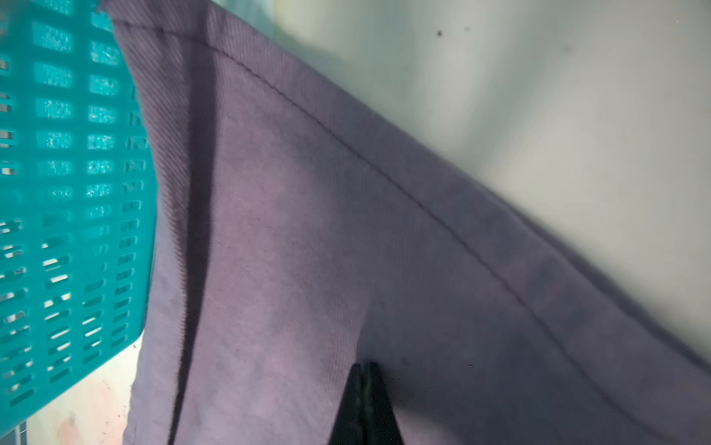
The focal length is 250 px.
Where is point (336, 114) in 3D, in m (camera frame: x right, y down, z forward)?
(-0.007, -0.036, 0.085)

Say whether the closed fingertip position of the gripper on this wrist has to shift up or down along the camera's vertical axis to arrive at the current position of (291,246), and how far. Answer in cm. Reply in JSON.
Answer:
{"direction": "up", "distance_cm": 4.4}

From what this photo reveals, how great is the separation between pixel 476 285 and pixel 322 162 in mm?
63

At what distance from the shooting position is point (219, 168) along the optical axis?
109mm

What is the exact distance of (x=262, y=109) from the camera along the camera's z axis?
94 millimetres

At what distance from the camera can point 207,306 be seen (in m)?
0.135

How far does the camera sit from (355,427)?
6.5 centimetres

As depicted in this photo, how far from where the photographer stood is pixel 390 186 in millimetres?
82

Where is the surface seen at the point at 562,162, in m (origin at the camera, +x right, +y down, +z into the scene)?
(0.051, -0.015, 0.062)

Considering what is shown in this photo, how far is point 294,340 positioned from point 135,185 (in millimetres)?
105

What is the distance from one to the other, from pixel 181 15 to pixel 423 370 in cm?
14.1

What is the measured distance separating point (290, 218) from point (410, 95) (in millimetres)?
59

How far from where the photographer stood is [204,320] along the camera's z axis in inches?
5.45

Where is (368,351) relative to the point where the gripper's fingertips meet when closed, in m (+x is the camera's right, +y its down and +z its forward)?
(0.003, -0.008, -0.001)

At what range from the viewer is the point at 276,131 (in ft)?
0.310

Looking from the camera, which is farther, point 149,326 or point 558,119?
point 149,326

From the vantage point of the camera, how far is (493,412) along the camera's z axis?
0.256 ft

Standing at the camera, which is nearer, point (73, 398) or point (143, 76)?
point (143, 76)

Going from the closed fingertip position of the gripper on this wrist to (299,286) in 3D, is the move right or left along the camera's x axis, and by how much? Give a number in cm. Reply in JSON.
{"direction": "left", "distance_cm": 2.5}

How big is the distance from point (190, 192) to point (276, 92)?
6.3 cm

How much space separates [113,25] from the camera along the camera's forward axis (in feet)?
0.266

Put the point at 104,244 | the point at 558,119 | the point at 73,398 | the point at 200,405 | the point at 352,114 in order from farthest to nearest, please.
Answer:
the point at 73,398, the point at 200,405, the point at 104,244, the point at 352,114, the point at 558,119

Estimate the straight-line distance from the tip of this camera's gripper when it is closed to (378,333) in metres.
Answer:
0.017

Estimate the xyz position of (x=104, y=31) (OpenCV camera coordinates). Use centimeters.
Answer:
(-8.6, -6.2, 8.5)

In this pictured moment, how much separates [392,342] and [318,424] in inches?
2.17

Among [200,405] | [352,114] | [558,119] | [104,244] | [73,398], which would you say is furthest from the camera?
[73,398]

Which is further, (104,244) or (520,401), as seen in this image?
(104,244)
